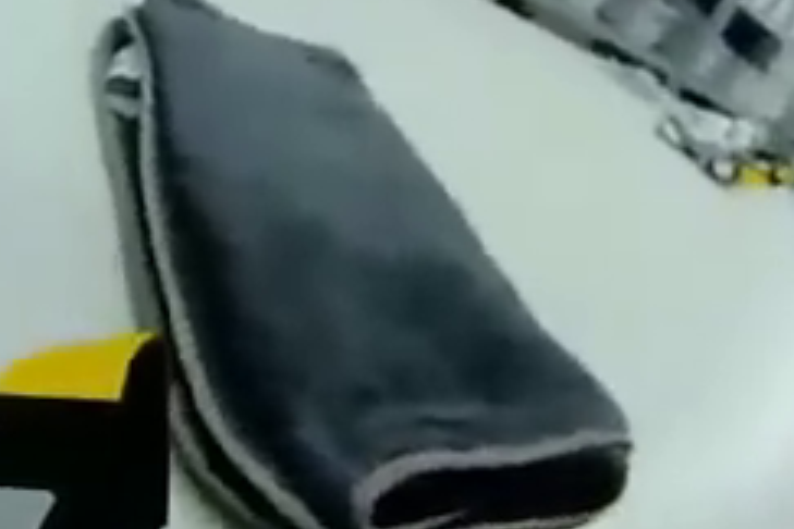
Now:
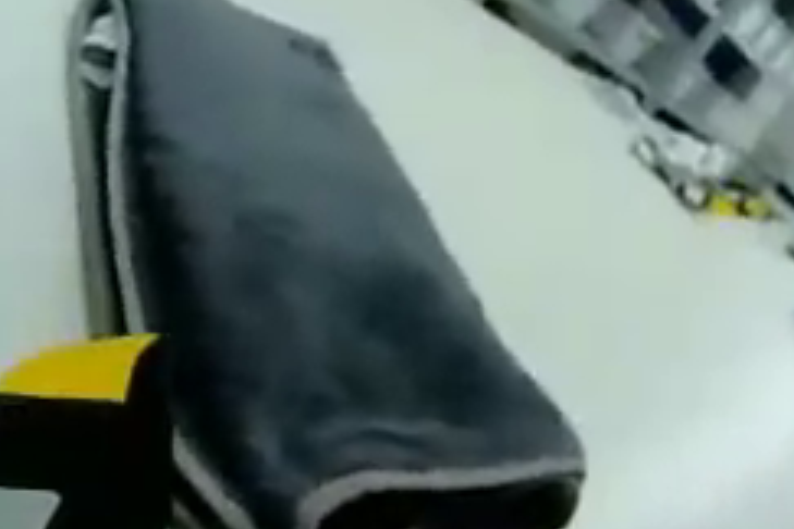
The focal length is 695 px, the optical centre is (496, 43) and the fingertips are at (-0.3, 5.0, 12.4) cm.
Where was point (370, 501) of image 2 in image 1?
[421, 482]
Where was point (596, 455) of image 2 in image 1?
[640, 426]
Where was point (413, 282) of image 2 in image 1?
[444, 274]
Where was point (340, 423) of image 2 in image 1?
[385, 412]
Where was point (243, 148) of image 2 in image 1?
[269, 161]
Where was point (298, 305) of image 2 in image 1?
[335, 303]
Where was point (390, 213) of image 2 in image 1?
[418, 211]
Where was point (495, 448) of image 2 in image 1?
[537, 425]
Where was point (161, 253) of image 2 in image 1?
[201, 265]
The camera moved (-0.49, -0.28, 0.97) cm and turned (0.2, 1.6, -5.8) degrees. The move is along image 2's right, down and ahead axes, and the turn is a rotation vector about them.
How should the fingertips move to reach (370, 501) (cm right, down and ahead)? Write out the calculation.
Match in image 1: (421, 482)
Lens distortion: too large to triangulate
Estimated depth ≈ 16.3 cm
Right of the camera ≈ -3.6 cm
Down from the camera ≈ 13.0 cm
Offset = (right, down, depth) − fingertips = (-3.6, 13.0, 16.3) − (-0.3, 5.0, 12.4) = (-3.3, 8.0, 3.9) cm
Between the fingers? no
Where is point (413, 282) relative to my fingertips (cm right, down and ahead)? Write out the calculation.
Match in image 1: (444, 274)
Lens distortion: too large to triangulate
Estimated depth ≈ 29.1 cm
Right of the camera ≈ -3.7 cm
Down from the camera ≈ 10.5 cm
Offset = (right, down, depth) − fingertips = (-3.7, 10.5, 29.1) − (-0.3, 5.0, 12.4) = (-3.4, 5.5, 16.7) cm
Between the fingers? no
